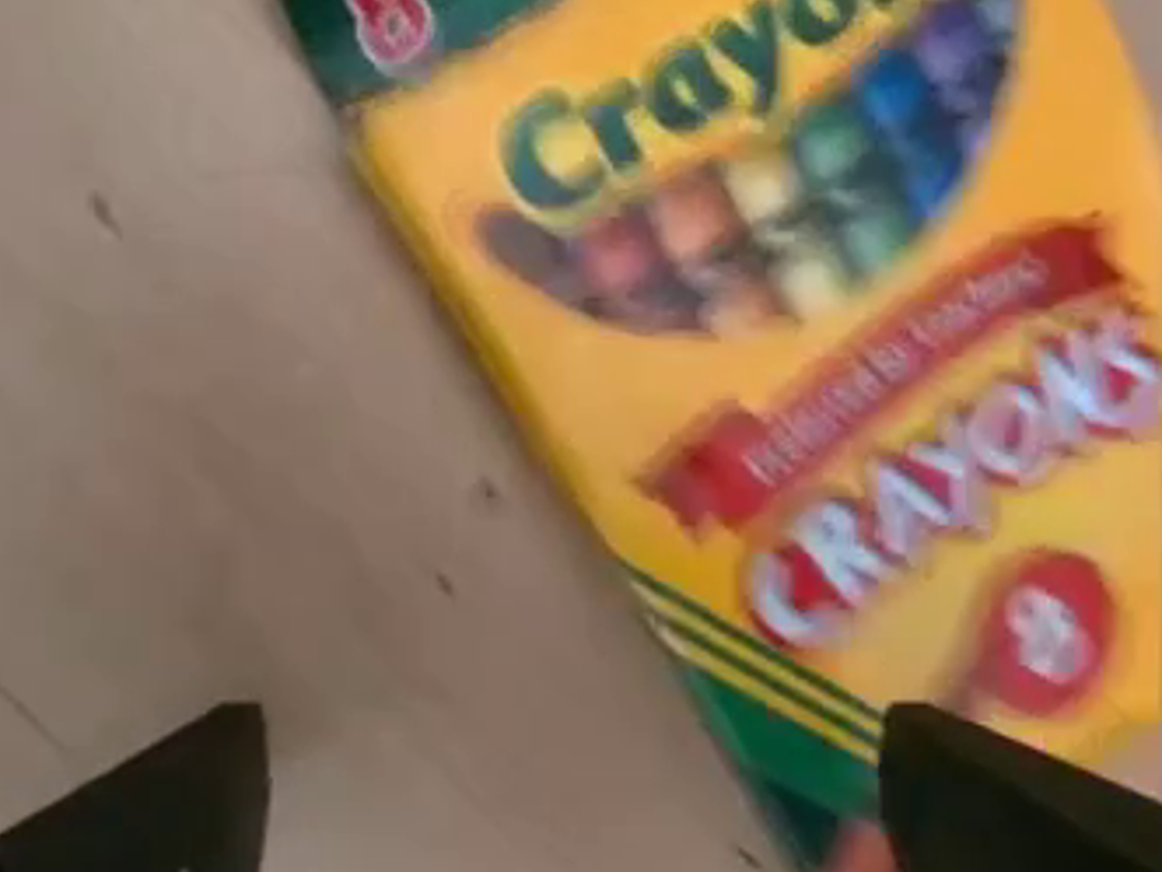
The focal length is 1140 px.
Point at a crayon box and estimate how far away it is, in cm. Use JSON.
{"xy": [820, 341], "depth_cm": 11.7}
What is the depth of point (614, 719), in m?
0.12
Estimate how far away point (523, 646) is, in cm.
11.8
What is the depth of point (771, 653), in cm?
12.2
